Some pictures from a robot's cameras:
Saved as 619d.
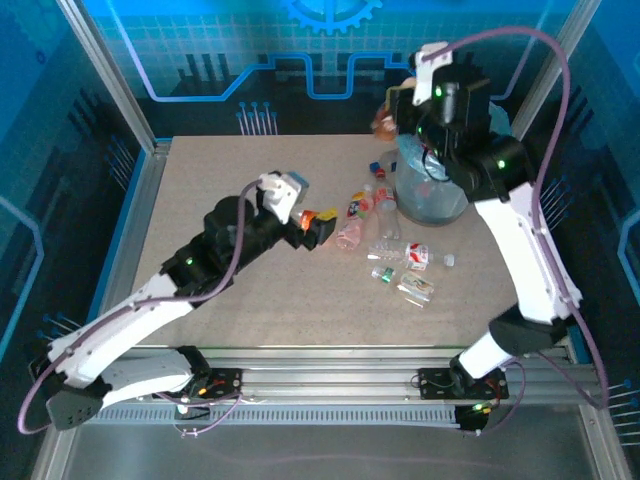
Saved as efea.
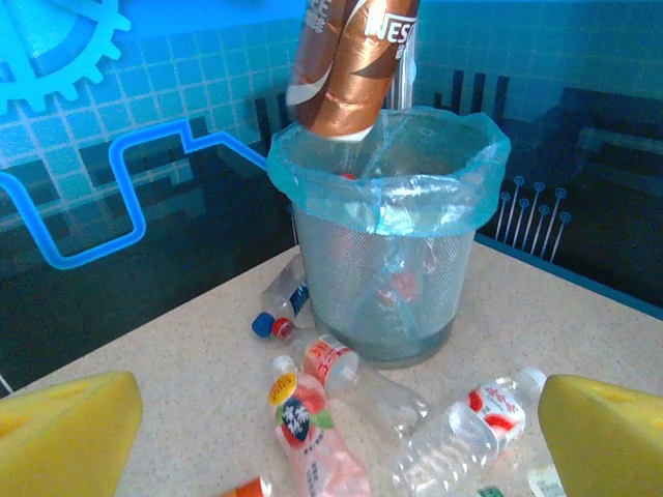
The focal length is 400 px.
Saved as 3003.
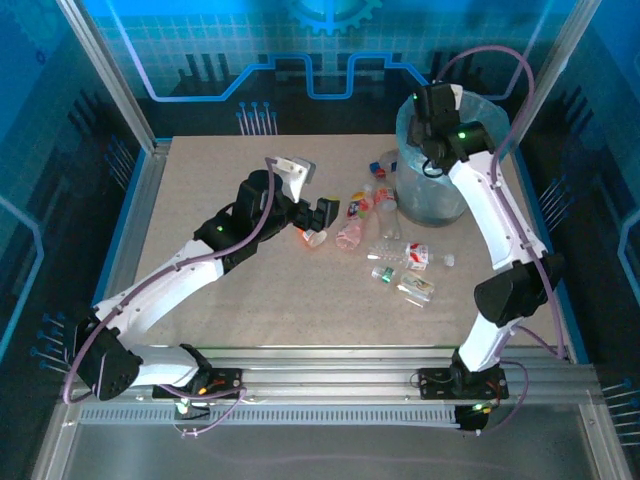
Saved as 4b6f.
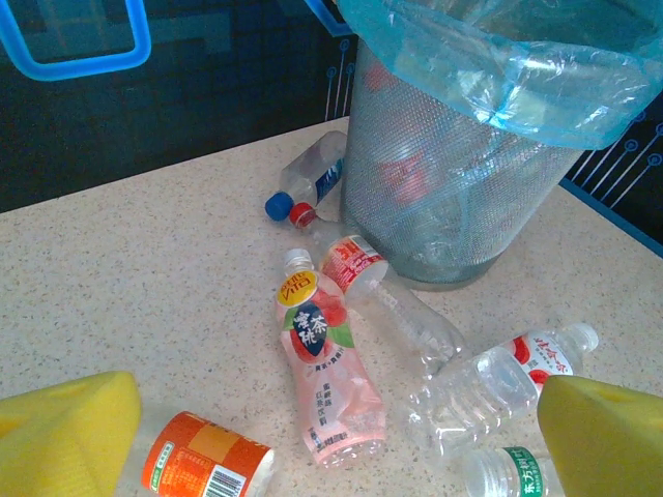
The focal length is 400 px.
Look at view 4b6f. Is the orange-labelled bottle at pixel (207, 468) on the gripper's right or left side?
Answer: Left.
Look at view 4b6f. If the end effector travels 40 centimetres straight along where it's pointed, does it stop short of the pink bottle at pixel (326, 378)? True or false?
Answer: False.
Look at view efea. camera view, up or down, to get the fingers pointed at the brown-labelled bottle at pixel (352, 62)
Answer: Shift up.
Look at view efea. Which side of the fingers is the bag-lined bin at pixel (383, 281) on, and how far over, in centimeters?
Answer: 5.2 centimetres to the right, approximately.
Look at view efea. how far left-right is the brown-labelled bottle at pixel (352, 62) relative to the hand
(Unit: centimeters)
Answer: 0.7 centimetres to the right or so.
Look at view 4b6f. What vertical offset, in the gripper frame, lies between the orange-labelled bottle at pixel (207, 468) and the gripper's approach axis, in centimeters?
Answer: Jog 18.7 centimetres down.
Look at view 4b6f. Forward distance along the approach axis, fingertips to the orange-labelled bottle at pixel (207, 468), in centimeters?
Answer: Approx. 10.7 centimetres.
